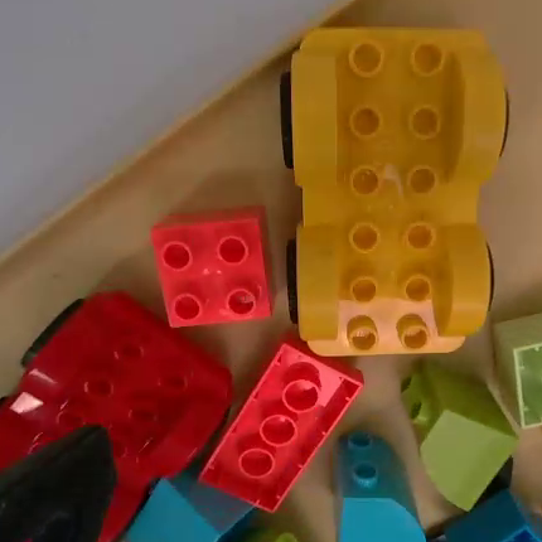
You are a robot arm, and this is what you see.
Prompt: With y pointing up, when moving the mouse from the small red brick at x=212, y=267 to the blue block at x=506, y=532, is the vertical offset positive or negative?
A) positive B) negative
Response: B)

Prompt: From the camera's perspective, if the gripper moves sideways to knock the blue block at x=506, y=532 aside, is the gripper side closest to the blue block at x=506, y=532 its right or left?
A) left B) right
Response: B)

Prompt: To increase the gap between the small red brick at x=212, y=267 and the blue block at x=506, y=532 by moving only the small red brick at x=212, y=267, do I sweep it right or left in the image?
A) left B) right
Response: A)

